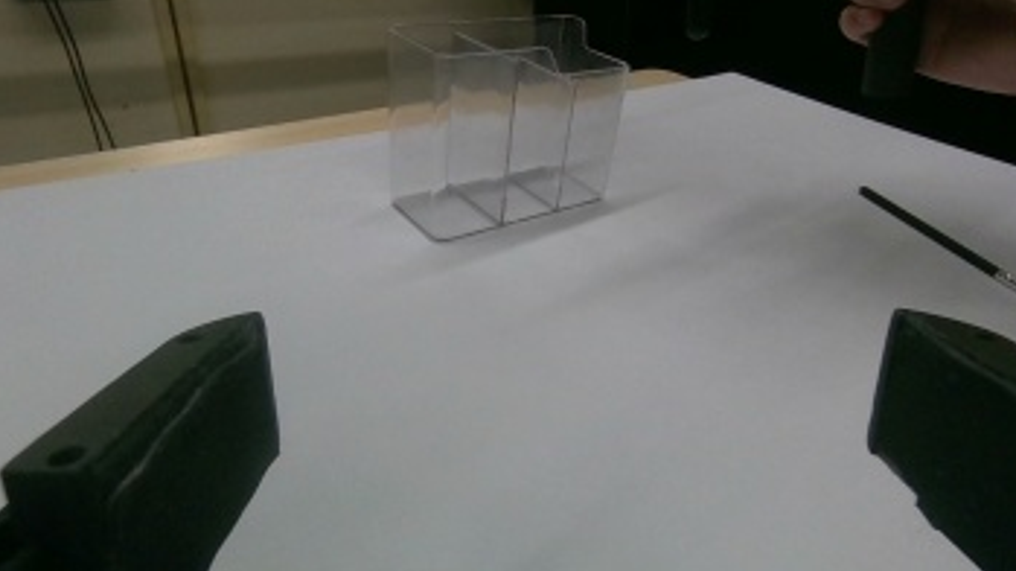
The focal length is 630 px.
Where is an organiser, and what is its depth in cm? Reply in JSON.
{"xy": [505, 88], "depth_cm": 31.5}
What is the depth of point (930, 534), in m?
0.213
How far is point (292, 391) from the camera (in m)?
0.244
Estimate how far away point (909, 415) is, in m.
0.083
